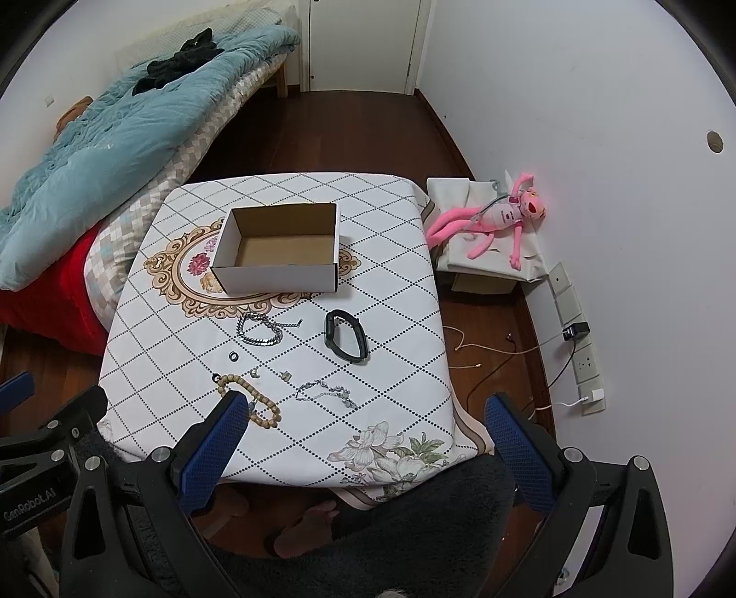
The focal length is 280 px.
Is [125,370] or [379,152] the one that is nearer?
[125,370]

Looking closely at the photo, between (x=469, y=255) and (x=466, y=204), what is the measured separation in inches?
10.05

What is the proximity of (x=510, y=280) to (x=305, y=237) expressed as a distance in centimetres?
67.8

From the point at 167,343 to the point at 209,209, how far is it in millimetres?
284

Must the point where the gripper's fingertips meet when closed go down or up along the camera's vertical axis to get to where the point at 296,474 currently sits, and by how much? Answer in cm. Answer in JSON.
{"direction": "down", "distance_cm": 16.1}

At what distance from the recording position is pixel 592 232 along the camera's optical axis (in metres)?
0.53

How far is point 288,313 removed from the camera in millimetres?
394

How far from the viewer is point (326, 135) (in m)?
1.39

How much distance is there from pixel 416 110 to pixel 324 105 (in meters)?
0.67

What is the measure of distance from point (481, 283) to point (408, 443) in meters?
0.65

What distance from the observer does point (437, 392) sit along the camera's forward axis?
1.174 feet

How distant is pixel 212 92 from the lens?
624 millimetres

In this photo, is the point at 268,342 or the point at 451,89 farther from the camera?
the point at 451,89

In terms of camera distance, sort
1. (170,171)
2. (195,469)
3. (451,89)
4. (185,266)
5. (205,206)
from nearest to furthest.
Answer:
(195,469)
(185,266)
(205,206)
(170,171)
(451,89)

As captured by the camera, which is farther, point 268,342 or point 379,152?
point 379,152

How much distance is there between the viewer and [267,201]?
496 mm

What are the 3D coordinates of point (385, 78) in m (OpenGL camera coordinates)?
(0.152, 1.869, -1.691)

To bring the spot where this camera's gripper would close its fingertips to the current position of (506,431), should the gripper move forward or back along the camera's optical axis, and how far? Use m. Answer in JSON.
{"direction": "back", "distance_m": 0.042}

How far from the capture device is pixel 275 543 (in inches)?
17.41

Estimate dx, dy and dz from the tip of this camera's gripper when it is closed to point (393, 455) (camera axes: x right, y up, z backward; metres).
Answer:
(0.033, -0.140, -0.189)

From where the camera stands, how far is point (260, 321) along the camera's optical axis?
385 millimetres

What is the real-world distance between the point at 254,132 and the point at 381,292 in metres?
1.60

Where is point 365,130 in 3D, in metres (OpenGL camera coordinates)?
(-0.002, 1.090, -1.449)

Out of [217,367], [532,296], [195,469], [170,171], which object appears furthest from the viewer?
[532,296]

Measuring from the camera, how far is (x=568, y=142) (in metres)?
0.54

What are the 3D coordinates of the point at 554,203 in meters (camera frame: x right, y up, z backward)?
(0.562, 0.325, -0.665)

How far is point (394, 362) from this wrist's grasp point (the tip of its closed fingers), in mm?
250
